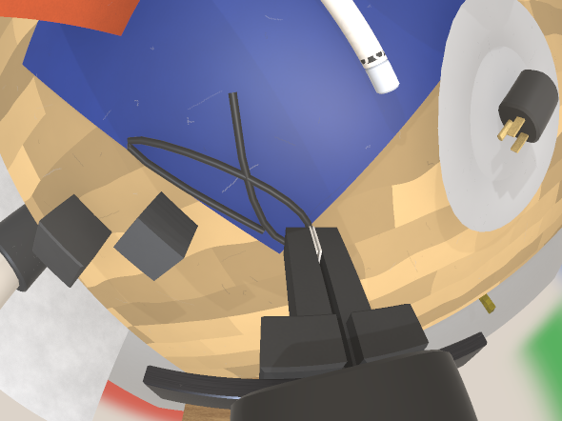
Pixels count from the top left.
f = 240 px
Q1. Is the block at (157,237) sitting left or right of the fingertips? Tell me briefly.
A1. The block at (157,237) lies to the gripper's left.

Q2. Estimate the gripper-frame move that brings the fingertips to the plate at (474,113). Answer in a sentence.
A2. The end effector reaches the plate at (474,113) with its fingertips after moving 107 mm to the right, 72 mm up and 18 mm forward.

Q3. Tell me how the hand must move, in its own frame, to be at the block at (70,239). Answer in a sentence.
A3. To bring the fingertips to the block at (70,239), the gripper must move 142 mm to the left, 5 mm down and 5 mm back.

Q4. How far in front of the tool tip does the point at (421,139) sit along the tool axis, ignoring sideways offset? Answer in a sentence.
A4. Ignoring sideways offset, the point at (421,139) is ahead of the fingertips along the gripper's axis by 25 mm.

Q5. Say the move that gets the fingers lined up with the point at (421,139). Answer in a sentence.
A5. You point straight at the point at (421,139) after moving 69 mm to the right and 49 mm up.

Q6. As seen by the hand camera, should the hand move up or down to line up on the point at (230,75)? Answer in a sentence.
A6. The gripper, to aim squarely at the point at (230,75), must move in the image up.

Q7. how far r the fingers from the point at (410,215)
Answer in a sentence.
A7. Distance from the claw tips to the point at (410,215) is estimated at 79 mm.

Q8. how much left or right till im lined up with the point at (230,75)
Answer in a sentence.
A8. Compared with the fingertips, the point at (230,75) sits off to the side by 39 mm to the left.

